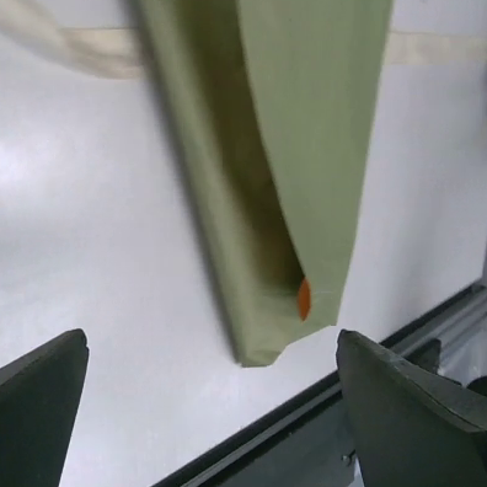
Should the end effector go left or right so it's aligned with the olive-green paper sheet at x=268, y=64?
Right
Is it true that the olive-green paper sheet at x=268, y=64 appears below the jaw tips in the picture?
No
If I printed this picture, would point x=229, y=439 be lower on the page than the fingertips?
Yes
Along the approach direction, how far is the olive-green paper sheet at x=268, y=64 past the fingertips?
17.8 cm
